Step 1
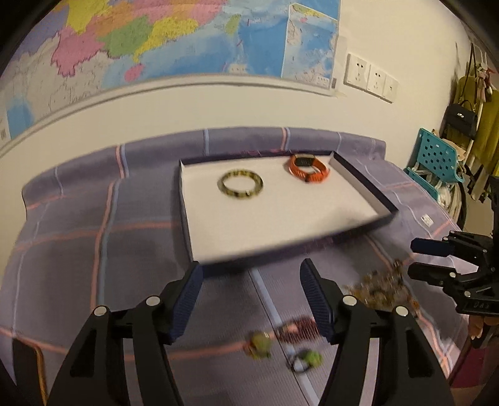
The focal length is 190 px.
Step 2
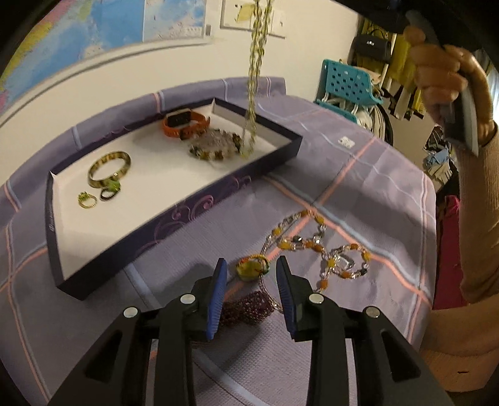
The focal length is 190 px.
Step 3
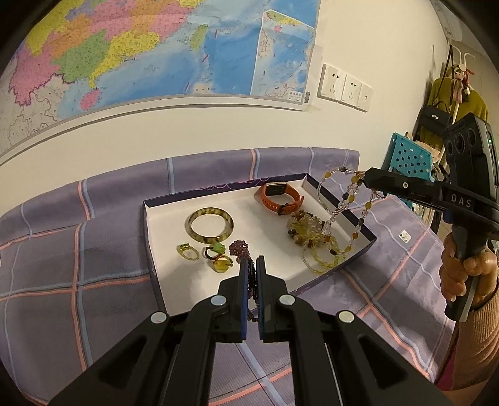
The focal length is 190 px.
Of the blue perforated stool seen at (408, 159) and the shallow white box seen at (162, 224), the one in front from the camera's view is the shallow white box.
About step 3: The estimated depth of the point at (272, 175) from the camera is 0.417 meters.
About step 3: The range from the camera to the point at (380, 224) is 0.324 meters.
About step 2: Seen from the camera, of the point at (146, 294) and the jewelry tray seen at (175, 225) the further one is the jewelry tray seen at (175, 225).
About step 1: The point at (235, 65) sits 0.270 meters from the camera.
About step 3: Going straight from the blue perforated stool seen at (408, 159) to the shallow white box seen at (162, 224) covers 0.962 meters.
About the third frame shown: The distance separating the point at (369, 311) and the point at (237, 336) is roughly 0.212 meters.
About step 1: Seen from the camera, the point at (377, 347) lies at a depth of 0.121 meters.
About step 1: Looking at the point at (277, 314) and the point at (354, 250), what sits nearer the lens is the point at (277, 314).
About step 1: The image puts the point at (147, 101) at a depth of 0.262 meters.
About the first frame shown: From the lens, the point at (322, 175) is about 0.300 meters away.
